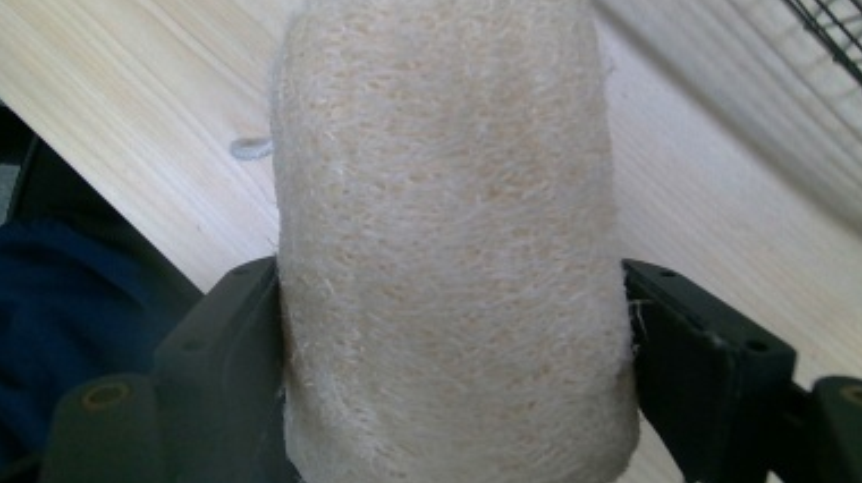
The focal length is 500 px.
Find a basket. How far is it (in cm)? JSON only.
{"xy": [840, 30], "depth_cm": 13.7}
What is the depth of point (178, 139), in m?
0.206
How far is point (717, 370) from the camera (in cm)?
6.7
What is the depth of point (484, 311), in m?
0.071
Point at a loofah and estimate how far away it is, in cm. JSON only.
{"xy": [445, 214], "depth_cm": 7.0}
